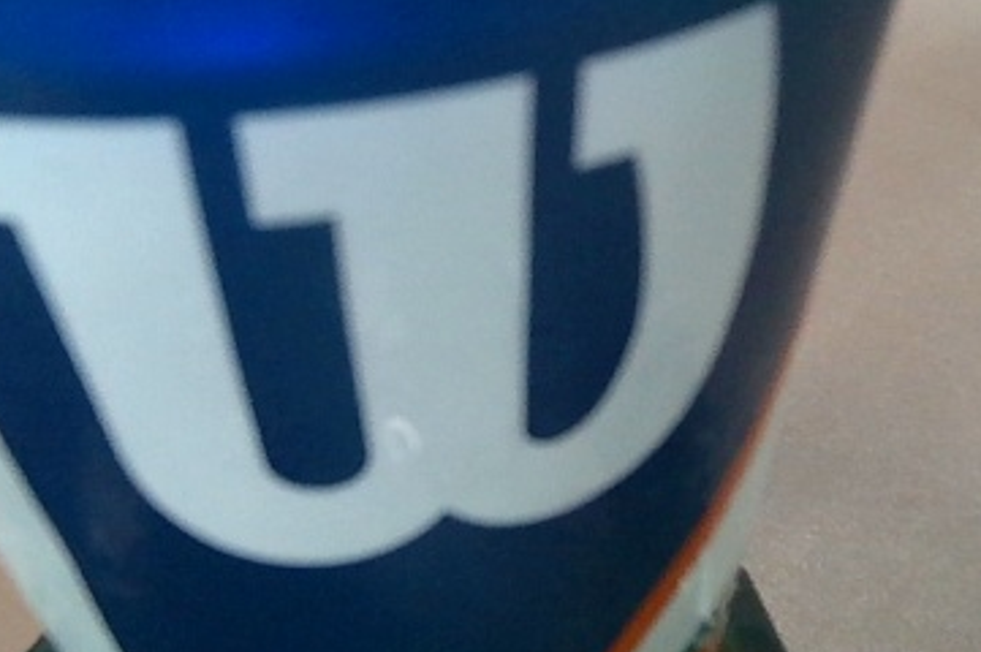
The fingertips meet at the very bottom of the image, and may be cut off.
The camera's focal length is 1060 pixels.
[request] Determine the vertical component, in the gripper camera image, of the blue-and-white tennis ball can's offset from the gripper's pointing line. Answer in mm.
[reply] 84 mm up
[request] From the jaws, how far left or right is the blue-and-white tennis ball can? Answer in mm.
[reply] 4 mm left
